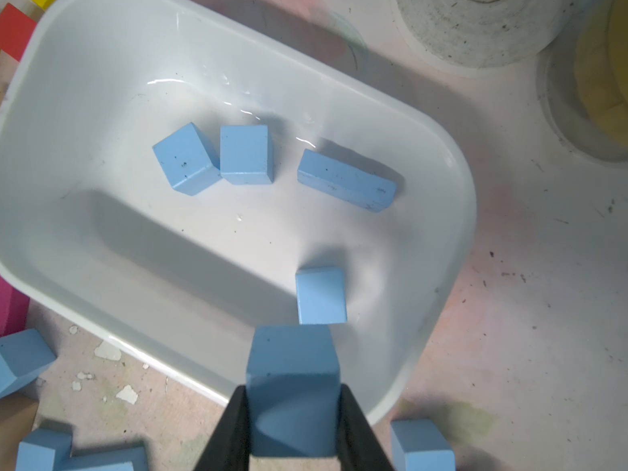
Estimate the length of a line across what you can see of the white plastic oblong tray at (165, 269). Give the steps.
Actual size ~ 16.5 cm
Edge pixels: (145, 361), (296, 51)
Size in the image = sqrt((296 - 145)**2 + (361 - 51)**2) = 345 px
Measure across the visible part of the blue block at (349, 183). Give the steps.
Actual size ~ 6.0 cm
Edge pixels: (299, 164), (392, 200)
Size in the image = sqrt((392 - 299)**2 + (200 - 164)**2) = 100 px
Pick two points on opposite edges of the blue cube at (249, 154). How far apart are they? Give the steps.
Actual size ~ 3.3 cm
Edge pixels: (220, 155), (273, 154)
Size in the image = sqrt((273 - 220)**2 + (155 - 154)**2) = 53 px
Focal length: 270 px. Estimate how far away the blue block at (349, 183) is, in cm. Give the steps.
Distance from the camera = focal length * actual size / size in the image = 270 * 6.0 / 100 = 16.2 cm
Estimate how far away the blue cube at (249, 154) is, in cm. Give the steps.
Distance from the camera = focal length * actual size / size in the image = 270 * 3.3 / 53 = 16.8 cm
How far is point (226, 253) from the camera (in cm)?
20.1
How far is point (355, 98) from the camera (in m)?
0.14
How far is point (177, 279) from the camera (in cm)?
20.3
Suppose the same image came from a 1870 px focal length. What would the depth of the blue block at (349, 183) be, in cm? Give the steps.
Distance from the camera = focal length * actual size / size in the image = 1870 * 6.0 / 100 = 112.2 cm
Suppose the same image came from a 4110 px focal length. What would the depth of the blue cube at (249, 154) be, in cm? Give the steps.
Distance from the camera = focal length * actual size / size in the image = 4110 * 3.3 / 53 = 255.9 cm
